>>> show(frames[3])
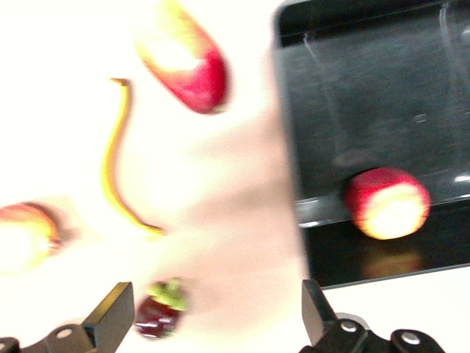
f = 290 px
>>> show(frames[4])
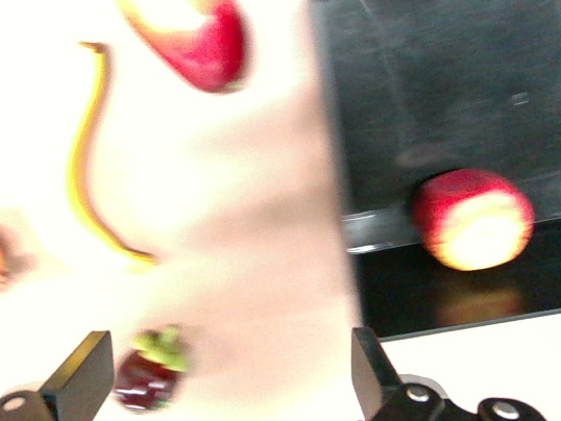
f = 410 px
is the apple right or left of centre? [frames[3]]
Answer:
right
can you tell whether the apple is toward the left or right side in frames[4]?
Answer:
right
